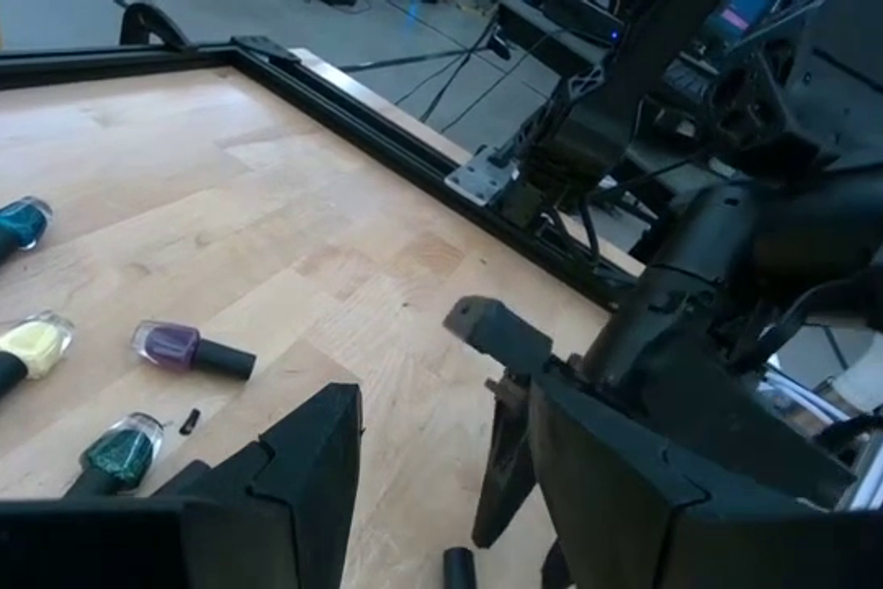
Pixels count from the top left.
**quick check: the lavender nail polish bottle left or right of the tool tip**
Left

**What is the forward (approach-axis) distance from the jaw tips to the lavender nail polish bottle, in cm?**
15 centimetres

